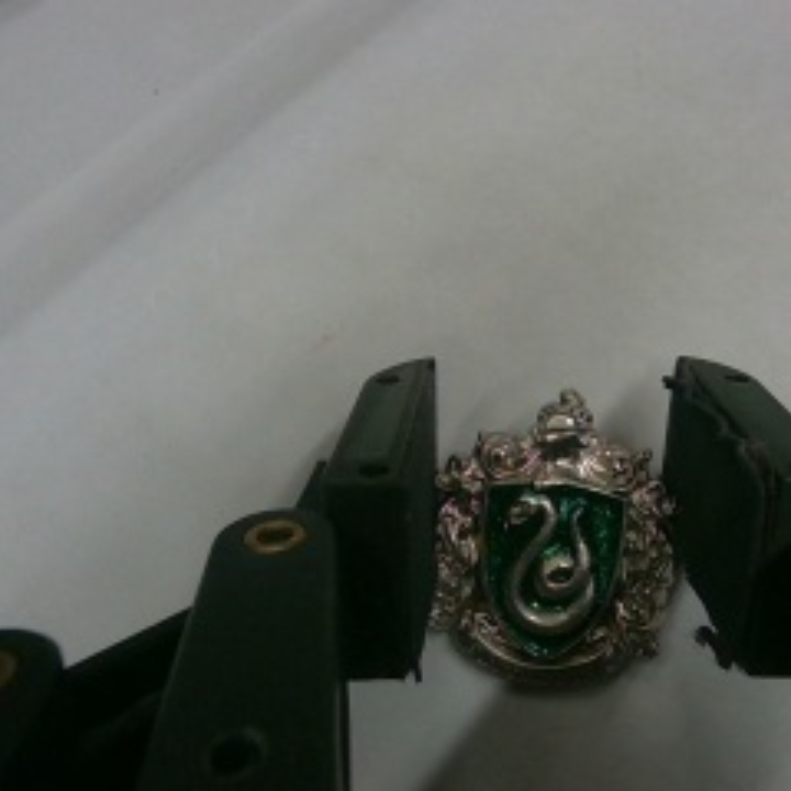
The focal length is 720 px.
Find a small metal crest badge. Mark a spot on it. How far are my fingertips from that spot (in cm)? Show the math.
Where the fingertips would meet: at (549, 443), depth ≈ 11.4 cm
Small metal crest badge: at (552, 552), depth ≈ 8.4 cm
Forward = object depth - fingertip depth = 8.4 - 11.4 = -3.0 cm
Right of the fingertips ≈ -0.2 cm
Down from the fingertips ≈ 1.1 cm
Distance = √(forward² + right² + down²) = √((-3.0)² + (-0.2)² + 1.1²) = 3.2 cm
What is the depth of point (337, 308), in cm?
12.3
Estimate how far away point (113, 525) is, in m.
0.110
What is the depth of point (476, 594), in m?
0.086
